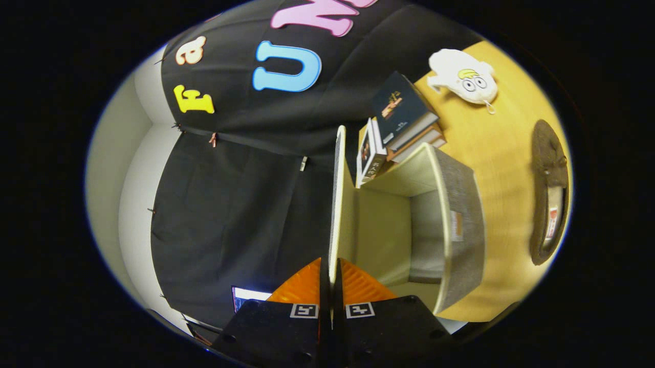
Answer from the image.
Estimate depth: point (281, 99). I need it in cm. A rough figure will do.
approximately 71 cm

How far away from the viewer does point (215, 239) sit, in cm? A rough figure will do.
approximately 92 cm

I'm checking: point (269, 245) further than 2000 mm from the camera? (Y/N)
N

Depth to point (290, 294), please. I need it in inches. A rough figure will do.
approximately 3 in

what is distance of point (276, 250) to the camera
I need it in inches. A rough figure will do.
approximately 40 in

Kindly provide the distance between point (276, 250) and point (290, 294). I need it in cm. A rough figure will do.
approximately 108 cm

